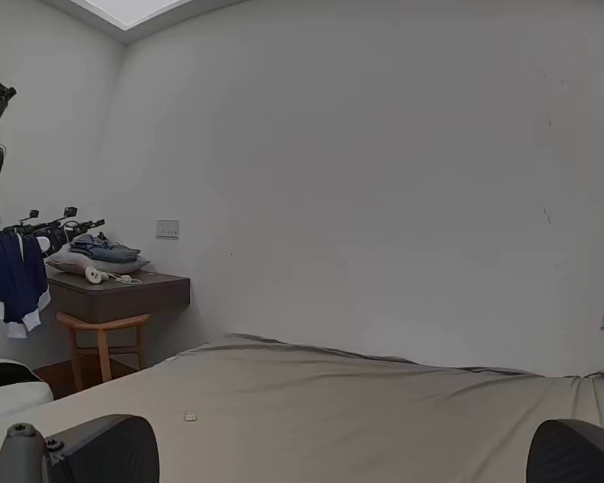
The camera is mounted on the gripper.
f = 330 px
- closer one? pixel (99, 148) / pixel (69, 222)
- Pixel (69, 222) is closer to the camera.
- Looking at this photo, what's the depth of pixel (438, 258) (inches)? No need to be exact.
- 48 inches.
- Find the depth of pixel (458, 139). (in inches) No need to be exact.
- About 47 inches.
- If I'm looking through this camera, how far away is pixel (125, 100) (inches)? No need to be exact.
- 77 inches from the camera.
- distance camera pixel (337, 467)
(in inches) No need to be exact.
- Maybe 23 inches.
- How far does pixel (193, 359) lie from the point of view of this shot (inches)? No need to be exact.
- Depth: 46 inches.
